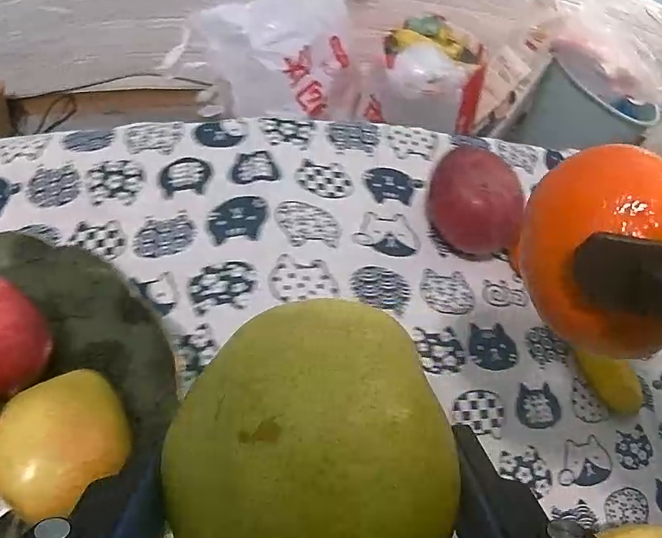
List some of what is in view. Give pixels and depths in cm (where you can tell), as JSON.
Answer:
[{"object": "bowl", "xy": [113, 298]}, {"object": "green pear", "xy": [309, 453], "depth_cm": 7.7}]

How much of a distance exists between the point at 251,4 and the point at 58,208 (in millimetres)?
536

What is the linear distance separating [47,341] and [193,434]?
0.21 m

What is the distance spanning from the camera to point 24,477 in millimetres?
170

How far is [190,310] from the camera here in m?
0.29

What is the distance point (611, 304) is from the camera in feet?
0.39

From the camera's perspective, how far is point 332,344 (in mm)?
92

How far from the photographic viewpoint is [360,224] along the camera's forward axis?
1.142ft

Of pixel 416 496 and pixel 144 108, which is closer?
pixel 416 496

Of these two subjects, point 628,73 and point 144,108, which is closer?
point 628,73

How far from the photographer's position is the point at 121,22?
2.467 feet

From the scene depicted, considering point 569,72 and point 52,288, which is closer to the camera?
point 52,288

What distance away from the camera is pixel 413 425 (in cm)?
8.6

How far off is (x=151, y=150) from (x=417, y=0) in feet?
2.22

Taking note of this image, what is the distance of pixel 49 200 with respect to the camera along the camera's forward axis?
0.31 m

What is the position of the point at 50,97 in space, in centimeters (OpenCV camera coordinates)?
(-55.1, -35.2, 84.2)

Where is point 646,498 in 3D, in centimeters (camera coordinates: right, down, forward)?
(22.8, 15.8, 27.7)

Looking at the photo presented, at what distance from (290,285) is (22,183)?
0.21 m
